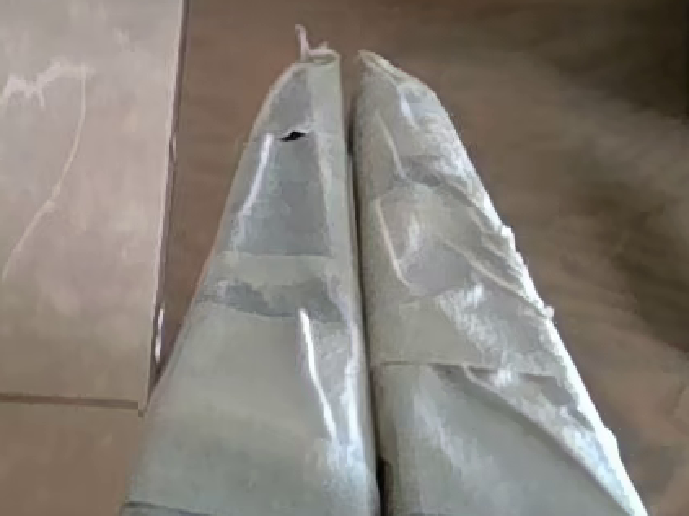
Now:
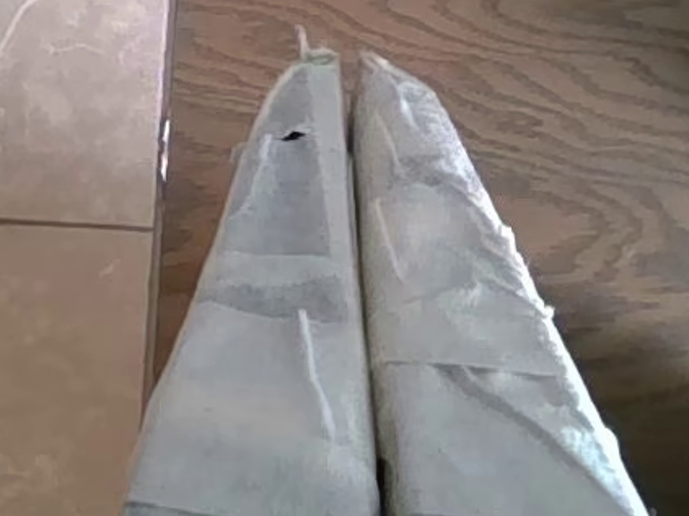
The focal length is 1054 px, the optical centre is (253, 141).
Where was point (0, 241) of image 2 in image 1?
[9, 416]
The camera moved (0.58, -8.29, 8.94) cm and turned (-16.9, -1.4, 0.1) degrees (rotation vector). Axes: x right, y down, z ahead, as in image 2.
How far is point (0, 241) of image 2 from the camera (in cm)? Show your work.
In image 1: (9, 416)
Lens distortion: small
Corrected for the turn = (9, 416) rotated by (16.9, 1.4, -0.1) degrees = (44, 99)
Shift in y = 99 − 241 = -142 px
Pixels from centre = 99 − 141 = -42 px
Depth = (focal length × move down − pixels from centre × move ahead) ÷ shift = (1054 × (-8.29) − (-42) × 8.94) ÷ (-142) = (-8737.66 − (-375.48)) ÷ (-142) = -8362.18 ÷ (-142) = 58.9 cm
